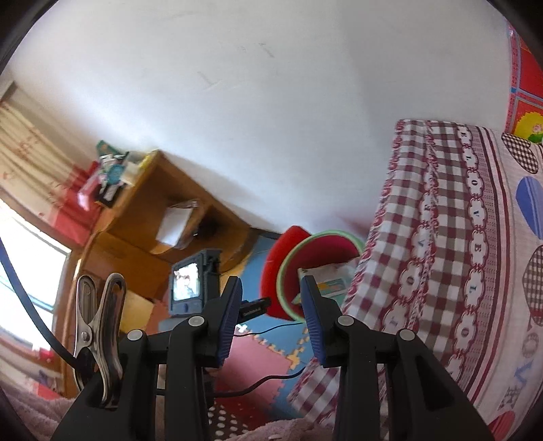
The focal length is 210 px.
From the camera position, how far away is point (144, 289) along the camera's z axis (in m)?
1.421

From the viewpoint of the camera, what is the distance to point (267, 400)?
0.794m

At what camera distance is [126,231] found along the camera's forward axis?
38.91 inches

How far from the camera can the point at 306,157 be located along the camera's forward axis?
1.470 ft

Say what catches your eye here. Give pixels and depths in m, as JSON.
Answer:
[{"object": "wooden worktop", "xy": [143, 210], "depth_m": 1.052}, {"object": "checked bed cover", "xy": [441, 254], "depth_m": 0.146}]

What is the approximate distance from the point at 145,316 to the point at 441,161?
2158 mm

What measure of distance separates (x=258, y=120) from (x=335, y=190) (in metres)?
0.263

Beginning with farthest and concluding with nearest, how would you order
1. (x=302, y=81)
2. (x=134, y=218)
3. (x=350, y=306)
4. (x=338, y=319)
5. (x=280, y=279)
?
(x=134, y=218), (x=280, y=279), (x=302, y=81), (x=350, y=306), (x=338, y=319)

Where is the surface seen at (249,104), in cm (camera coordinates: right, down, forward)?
(-4.4, -23.9, 35.6)

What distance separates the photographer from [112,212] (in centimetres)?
81.3

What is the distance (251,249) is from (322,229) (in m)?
0.608

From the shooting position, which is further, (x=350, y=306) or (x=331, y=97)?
(x=331, y=97)

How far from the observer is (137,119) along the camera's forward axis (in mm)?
539

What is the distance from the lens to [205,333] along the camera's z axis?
7.3 cm

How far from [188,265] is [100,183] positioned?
1.042m

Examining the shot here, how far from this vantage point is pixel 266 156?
507mm

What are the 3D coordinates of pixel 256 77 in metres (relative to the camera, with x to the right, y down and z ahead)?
(-0.027, -0.252, 0.287)

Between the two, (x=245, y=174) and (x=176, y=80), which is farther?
(x=245, y=174)
